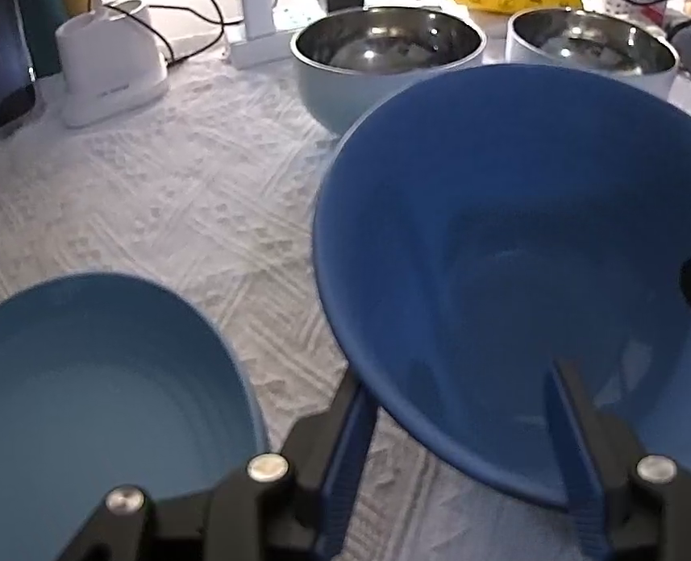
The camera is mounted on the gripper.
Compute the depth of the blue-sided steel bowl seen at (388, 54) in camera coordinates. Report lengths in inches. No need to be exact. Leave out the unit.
12

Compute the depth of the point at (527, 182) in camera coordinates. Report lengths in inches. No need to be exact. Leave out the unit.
8

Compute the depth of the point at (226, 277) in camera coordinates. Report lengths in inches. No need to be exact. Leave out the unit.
10

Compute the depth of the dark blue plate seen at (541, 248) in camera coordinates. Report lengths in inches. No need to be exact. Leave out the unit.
8

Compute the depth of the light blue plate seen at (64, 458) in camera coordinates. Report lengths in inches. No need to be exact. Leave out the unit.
7

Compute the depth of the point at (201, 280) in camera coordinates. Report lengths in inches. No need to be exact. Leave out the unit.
10

